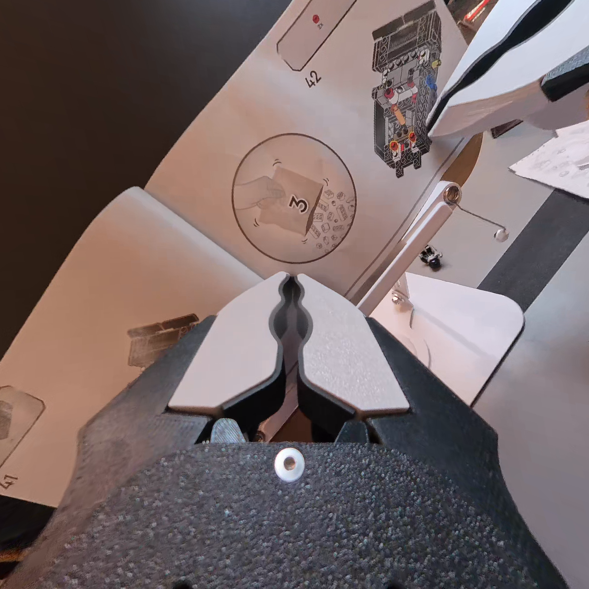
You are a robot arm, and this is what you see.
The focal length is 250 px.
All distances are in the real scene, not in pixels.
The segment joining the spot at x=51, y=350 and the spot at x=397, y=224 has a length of 19.2 centimetres.
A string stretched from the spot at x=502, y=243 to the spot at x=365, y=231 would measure 23.4 centimetres.
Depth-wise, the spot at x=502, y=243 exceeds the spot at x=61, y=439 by 14.2 centimetres.
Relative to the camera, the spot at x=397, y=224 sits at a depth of 14.4 centimetres.
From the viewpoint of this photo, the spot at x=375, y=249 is 14.3 centimetres away.
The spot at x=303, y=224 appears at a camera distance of 13.5 centimetres.
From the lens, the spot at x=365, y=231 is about 14.1 centimetres away.
